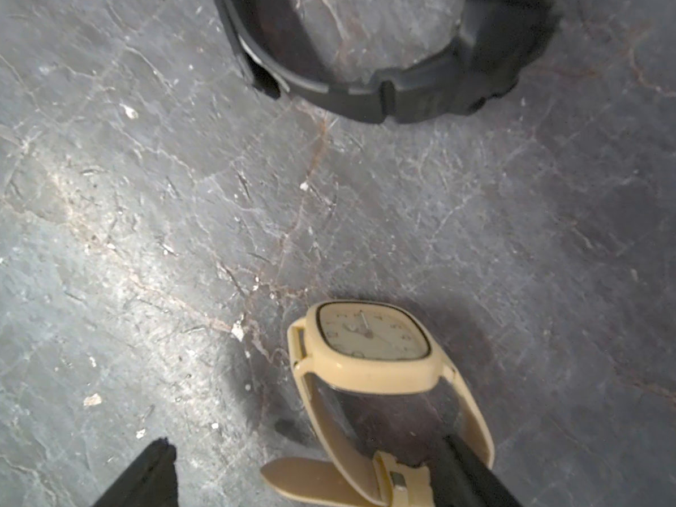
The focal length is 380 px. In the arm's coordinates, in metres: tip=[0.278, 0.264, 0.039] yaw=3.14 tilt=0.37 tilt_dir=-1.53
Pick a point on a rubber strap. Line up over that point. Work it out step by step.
Rubber strap: pixel (336, 437)
Spot straight below the gripper: (305, 409)
Offset right in the image ≈ 0.009 m
Offset up in the image ≈ 0.000 m
Image right, in the arm's axes = (cos(yaw), sin(yaw)) = (cos(3.14), sin(3.14)) = (-1.000, 0.002)
Image up, in the arm's axes = (-sin(yaw), cos(yaw)) = (-0.002, -1.000)
Move = offset right × image right + offset up × image up = 0.009 × (-1.000, 0.002) + 0.000 × (-0.002, -1.000) = (-0.009, 0.000) m
Goal = tip + move = (0.278, 0.264) + (-0.009, 0.000) = (0.269, 0.264) m
Distance to move = √((-0.009)² + 0.000²) = 0.009 m
Lined up to begin with (within 0.02 m)? 0.009 < 0.02, so yes
